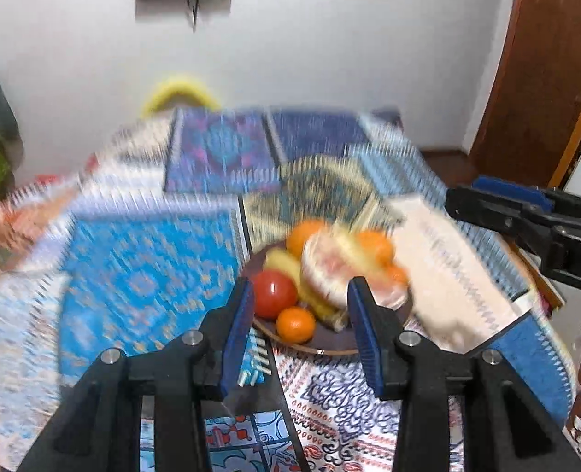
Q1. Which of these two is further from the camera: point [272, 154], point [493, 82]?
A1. Point [493, 82]

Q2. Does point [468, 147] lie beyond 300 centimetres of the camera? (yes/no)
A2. No

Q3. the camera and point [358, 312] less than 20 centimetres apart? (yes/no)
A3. Yes

